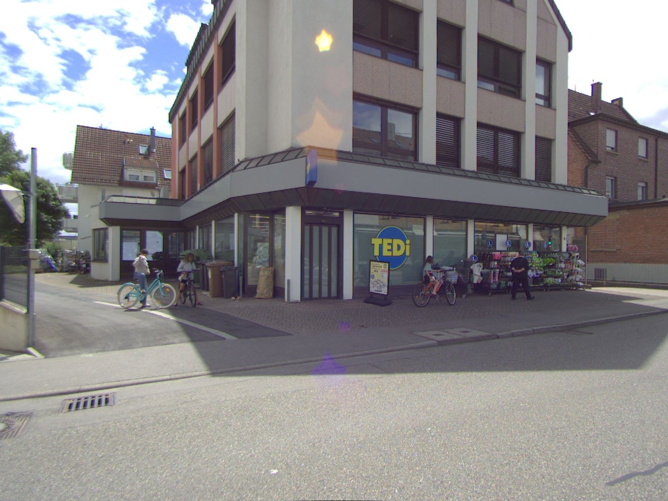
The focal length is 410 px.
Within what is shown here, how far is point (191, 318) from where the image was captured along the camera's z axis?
8.54 metres

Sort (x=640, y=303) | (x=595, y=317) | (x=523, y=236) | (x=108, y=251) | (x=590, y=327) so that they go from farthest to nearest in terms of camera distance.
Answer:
(x=108, y=251) > (x=523, y=236) > (x=640, y=303) > (x=595, y=317) > (x=590, y=327)

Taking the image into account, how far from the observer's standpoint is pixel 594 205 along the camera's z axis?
1643 centimetres

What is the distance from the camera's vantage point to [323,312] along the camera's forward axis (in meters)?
9.64

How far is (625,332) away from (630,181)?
24.6 m

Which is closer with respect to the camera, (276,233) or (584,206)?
(276,233)

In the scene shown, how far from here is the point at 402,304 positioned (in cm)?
1113

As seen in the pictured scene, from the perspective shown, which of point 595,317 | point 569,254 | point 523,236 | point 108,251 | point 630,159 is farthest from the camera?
point 630,159

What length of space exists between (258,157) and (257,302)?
3945 mm

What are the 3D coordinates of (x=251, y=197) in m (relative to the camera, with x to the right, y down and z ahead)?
(-2.34, -1.47, 11.82)

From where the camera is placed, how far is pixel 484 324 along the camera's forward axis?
8.95m

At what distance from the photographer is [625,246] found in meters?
23.1

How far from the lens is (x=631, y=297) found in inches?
542

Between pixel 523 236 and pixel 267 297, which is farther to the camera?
pixel 523 236

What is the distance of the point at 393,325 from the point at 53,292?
1196 centimetres

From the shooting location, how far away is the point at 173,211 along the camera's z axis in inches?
821

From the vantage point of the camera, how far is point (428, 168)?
40.4ft

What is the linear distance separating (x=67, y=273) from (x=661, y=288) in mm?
30325

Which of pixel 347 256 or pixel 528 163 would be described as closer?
pixel 347 256

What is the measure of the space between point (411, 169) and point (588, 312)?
598 cm

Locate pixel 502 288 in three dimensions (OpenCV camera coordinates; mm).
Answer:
(6160, 1340, 14922)

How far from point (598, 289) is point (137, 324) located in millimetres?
16102

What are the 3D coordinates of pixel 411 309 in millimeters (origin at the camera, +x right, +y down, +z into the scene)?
(1971, 1442, 10470)
